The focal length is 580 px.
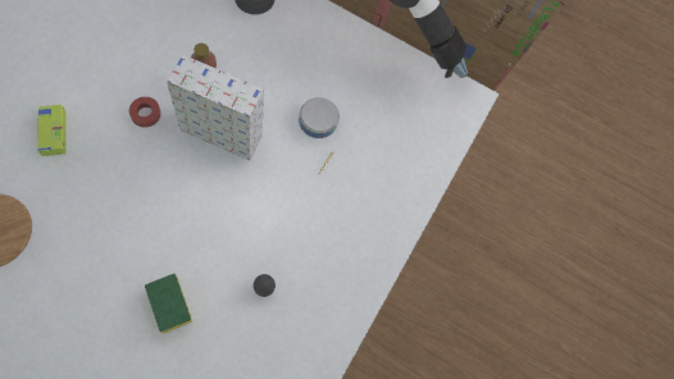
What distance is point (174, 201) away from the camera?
3.758ft

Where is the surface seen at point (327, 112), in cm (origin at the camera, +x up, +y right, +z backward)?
(16.5, -2.1, -122.0)

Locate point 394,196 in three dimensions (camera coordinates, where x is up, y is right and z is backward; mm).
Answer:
(-14, 117, -1216)

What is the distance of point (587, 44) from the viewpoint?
7.495ft

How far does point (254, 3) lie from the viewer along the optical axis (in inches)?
50.59

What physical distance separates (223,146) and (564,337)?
1303 millimetres

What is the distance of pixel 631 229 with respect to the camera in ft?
6.720

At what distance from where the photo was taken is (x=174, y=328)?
41.55 inches

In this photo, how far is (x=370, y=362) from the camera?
1781 mm

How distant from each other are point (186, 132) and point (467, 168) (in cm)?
114.3

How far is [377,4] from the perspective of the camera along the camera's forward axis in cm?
153.5

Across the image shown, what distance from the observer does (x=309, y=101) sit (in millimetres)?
1222

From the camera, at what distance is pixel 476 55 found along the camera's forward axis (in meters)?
1.512

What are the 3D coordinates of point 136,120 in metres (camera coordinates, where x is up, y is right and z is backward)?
(0.143, -0.419, -1.170)

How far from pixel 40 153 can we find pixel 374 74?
0.735m
